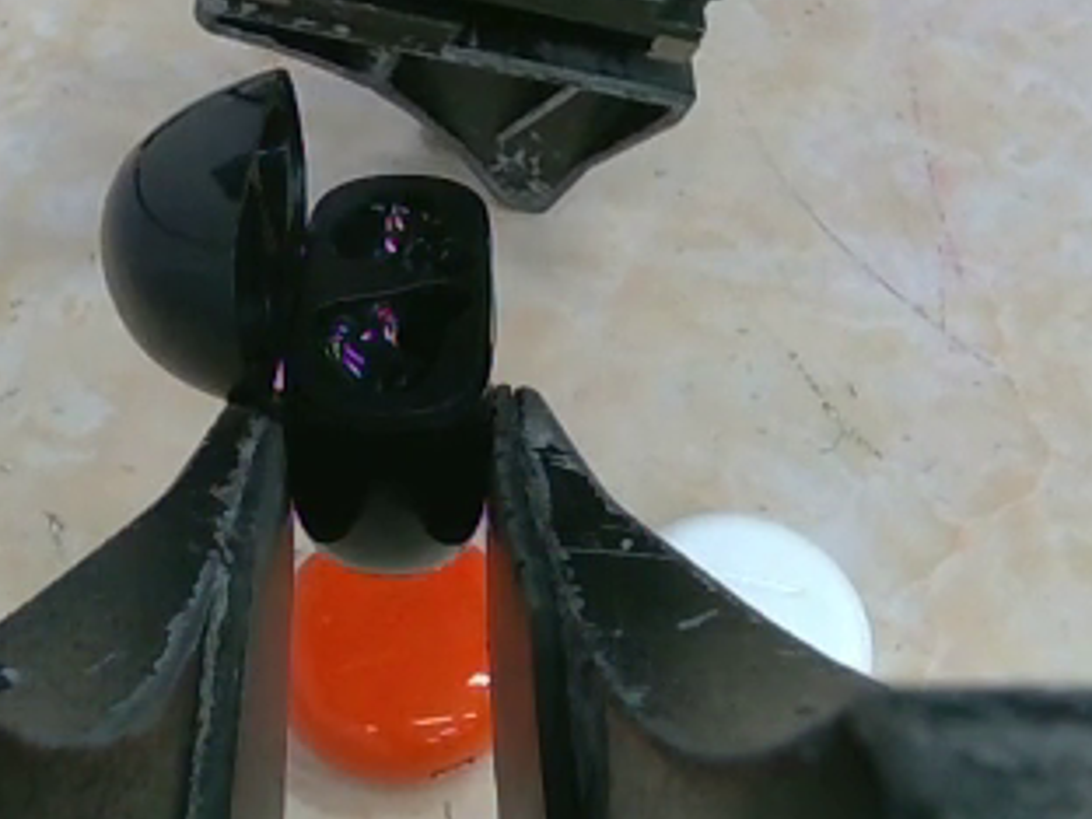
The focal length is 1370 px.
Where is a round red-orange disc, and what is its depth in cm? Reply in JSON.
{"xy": [390, 649], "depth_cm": 24.8}
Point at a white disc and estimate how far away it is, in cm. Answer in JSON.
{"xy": [764, 561], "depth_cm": 25.9}
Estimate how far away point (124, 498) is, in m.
0.290
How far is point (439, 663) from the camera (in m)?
0.246
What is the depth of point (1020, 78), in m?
0.382
